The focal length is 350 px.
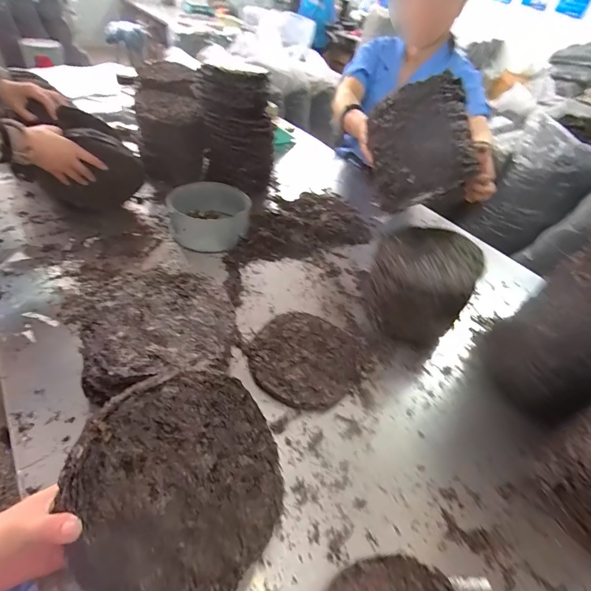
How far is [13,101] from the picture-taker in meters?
0.805

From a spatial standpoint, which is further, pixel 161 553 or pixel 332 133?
pixel 332 133

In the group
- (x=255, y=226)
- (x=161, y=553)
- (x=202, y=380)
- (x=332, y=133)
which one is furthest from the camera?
(x=332, y=133)

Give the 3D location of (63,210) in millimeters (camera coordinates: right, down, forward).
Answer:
(-597, -219, 882)

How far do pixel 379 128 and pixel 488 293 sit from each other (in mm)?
505

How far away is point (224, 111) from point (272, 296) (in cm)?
58.4

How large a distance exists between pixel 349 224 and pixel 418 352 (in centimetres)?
43.2

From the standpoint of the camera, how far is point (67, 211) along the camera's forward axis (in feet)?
2.908

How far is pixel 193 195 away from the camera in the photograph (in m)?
0.883

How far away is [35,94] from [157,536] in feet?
3.113

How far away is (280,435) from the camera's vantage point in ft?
1.828

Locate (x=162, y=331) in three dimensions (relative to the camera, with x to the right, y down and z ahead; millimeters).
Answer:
(-187, 50, 492)

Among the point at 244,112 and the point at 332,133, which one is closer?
the point at 244,112

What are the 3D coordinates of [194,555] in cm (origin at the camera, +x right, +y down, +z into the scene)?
(-8.8, 22.4, 31.5)

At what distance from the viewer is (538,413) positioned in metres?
0.648

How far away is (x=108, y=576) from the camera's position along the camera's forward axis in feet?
0.910

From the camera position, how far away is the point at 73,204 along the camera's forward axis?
34.85 inches

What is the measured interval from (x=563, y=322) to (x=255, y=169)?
3.017 ft

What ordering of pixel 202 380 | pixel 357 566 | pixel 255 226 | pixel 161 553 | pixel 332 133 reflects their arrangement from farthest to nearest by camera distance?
1. pixel 332 133
2. pixel 255 226
3. pixel 357 566
4. pixel 202 380
5. pixel 161 553

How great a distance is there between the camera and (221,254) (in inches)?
33.19

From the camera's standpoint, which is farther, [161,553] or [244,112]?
[244,112]

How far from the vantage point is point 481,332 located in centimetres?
81.7

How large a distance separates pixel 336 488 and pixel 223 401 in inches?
9.66
